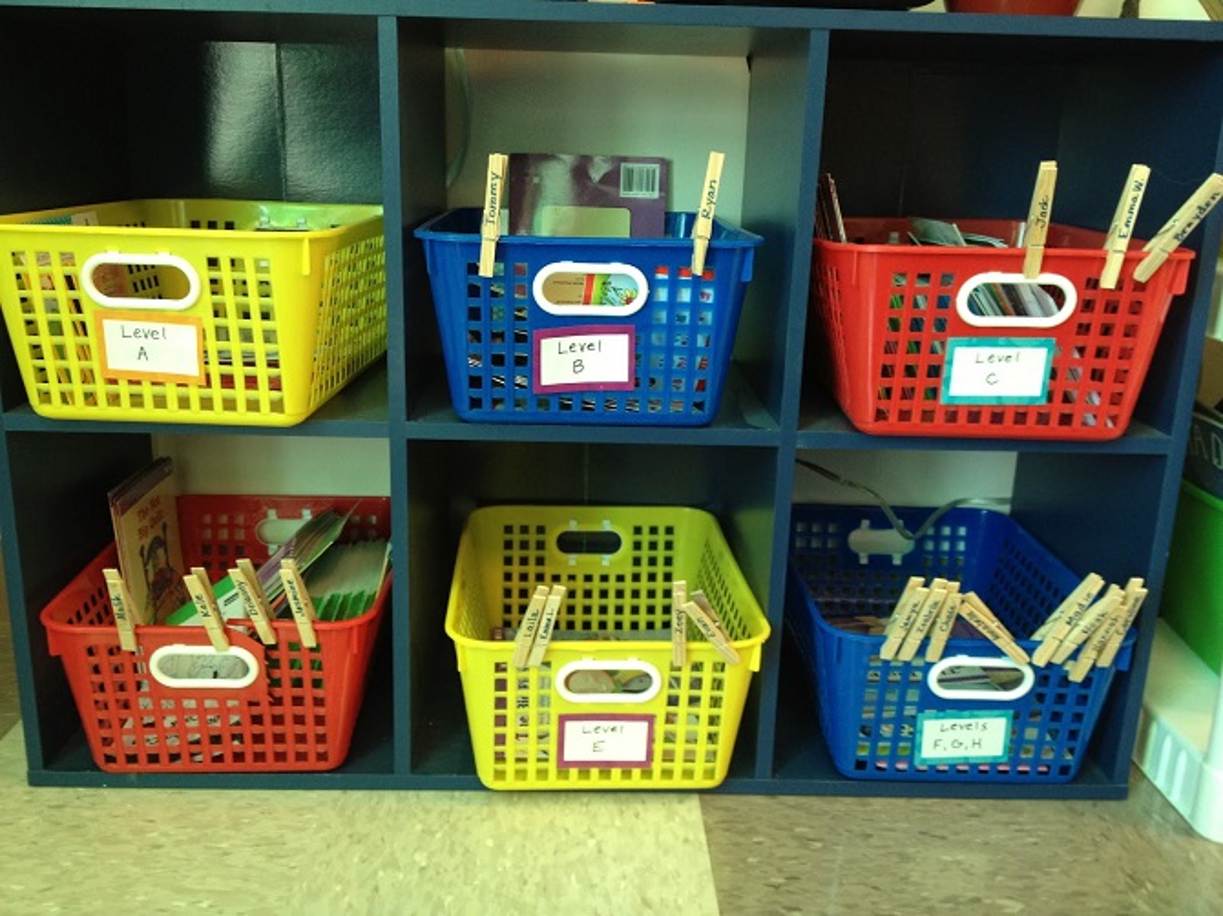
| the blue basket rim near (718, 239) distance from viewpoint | 45 in. |
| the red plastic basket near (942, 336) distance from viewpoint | 44 in. |
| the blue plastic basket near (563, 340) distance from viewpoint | 45 in. |
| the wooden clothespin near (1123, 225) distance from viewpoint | 43 in. |
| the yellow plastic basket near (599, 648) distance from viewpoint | 46 in. |
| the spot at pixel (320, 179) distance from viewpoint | 54 in. |
